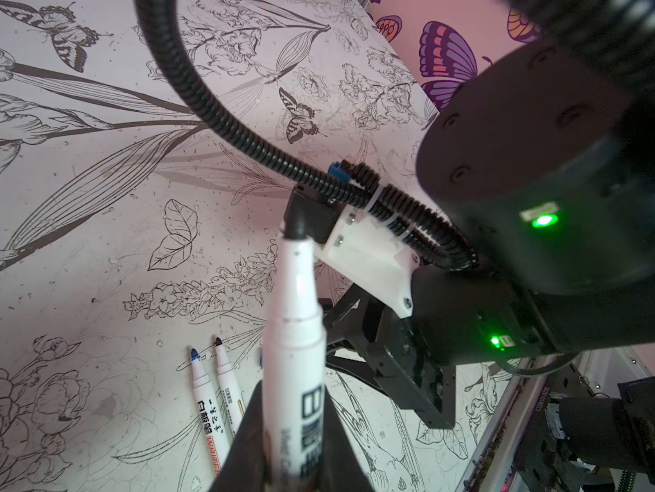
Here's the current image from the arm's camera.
What depth does the camera see the spot at pixel (525, 282) at? Answer in a sentence.
Answer: Its depth is about 11.2 centimeters.
What's the straight distance from the spot at pixel (208, 169) over to the spot at pixel (360, 173)? Tell me briefly.
Answer: Straight line: 20.0 centimeters.
Along the viewing direction, how far away is the spot at pixel (0, 383)? Tell me briefly.
Answer: Around 14.0 centimeters.
How far are the spot at pixel (525, 282) and the spot at pixel (131, 185) from each other? Answer in a sentence.
Answer: I'd say 27.2 centimeters.
For this image, determine the depth of the spot at pixel (175, 264). Tell me briefly.
Answer: Maybe 21.7 centimeters.
Compute the norm of the vector from the spot at pixel (0, 383) to the spot at pixel (175, 264). Tell me briefly.
Answer: Roughly 11.9 centimeters in a straight line.
Which is further off, the spot at pixel (208, 169) or the spot at pixel (2, 338)? Answer in a sentence.
Answer: The spot at pixel (208, 169) is deeper.
